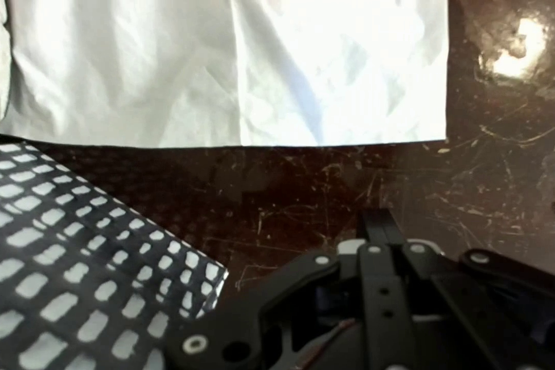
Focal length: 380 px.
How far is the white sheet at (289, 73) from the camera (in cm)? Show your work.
Real size ≈ 19.4 cm
Opposite edges: (14, 73), (445, 73)
Size in the image = 445 - 14 = 431 px
Depth = focal length × real size / size in the image = 380 × 19.4 / 431 = 17.1 cm
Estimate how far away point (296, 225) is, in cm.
19.1
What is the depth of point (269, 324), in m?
0.096
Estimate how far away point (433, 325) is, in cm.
9.3
